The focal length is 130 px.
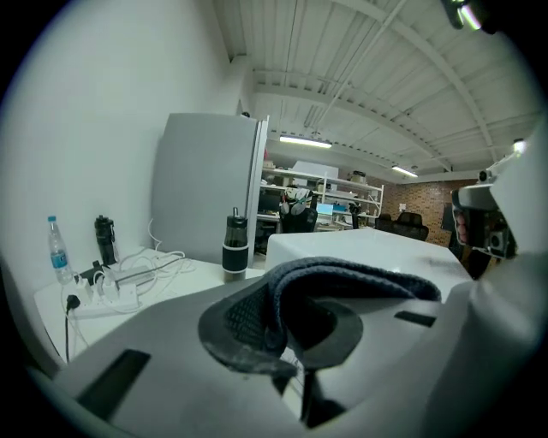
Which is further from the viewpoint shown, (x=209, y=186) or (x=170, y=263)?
(x=209, y=186)

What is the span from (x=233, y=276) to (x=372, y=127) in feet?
11.261

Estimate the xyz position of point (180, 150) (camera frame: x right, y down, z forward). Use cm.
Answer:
(-46.8, -31.8, 52.4)

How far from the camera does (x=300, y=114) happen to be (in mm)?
2233

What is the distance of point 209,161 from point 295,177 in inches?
128.00

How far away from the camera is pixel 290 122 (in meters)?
2.595

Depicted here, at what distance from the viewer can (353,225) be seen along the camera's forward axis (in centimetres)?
242.5

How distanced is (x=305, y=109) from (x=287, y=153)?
58.54 inches

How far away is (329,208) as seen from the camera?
104.29 inches

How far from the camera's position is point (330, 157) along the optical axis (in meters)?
3.489

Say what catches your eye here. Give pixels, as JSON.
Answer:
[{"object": "cloth", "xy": [342, 283]}]

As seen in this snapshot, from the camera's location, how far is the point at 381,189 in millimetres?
3088

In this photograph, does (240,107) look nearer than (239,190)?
No

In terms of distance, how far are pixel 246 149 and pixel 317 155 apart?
11.518 feet

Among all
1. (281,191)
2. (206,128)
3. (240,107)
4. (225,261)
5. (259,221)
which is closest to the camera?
(225,261)

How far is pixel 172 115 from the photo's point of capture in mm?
478

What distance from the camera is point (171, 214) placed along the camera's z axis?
0.555 metres

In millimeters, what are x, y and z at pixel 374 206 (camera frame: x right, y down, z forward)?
(3177, -255, 3511)
